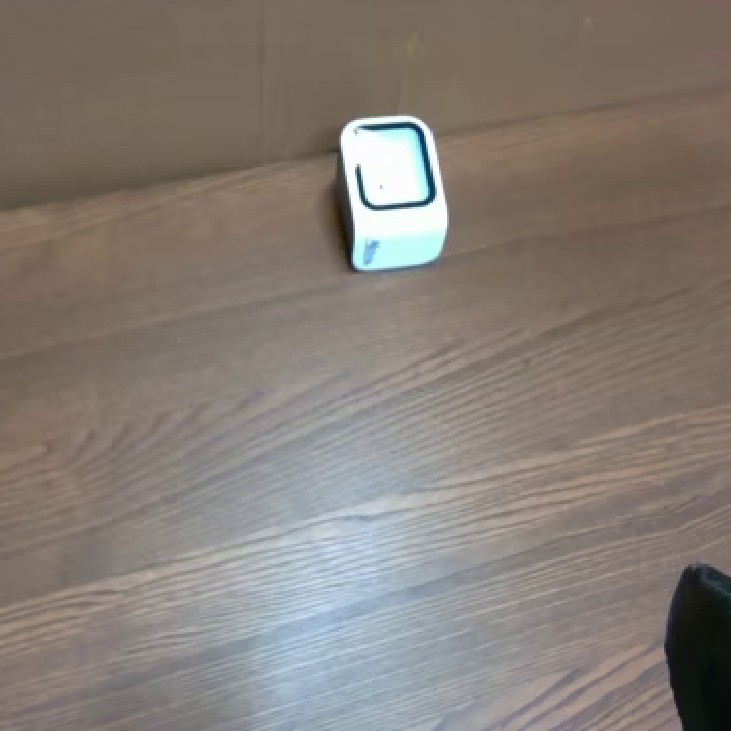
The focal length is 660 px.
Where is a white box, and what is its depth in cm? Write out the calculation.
Position in the image: (390, 175)
Edges: (377, 115), (403, 267)
Size in pixels = √((403 − 377)² + (267 − 115)²) = 154 px
Real size ≈ 14.3 cm
Depth = focal length × real size / size in pixels = 660 × 14.3 / 154 = 61.3 cm
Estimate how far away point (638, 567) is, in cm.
53.0
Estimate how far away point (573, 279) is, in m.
0.660
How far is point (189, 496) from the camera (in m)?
0.531
